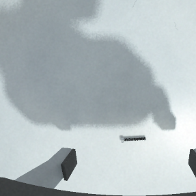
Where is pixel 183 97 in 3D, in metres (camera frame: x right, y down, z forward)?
(0.070, -0.001, 0.126)

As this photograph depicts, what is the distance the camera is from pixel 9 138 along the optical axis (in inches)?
6.54

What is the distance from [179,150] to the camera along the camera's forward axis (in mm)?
134

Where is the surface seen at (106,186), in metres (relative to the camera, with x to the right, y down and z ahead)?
(0.005, 0.088, 0.153)

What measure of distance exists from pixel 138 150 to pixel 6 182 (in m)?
0.12

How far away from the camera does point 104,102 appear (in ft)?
0.46

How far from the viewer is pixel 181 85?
12.5 centimetres

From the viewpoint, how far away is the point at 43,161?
0.16 metres

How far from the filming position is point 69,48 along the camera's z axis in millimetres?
138

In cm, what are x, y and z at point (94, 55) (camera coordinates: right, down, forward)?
(-0.3, -3.4, 13.5)

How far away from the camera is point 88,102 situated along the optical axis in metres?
0.14

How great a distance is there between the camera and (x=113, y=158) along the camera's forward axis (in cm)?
14.6

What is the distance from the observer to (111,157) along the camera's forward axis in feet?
0.48
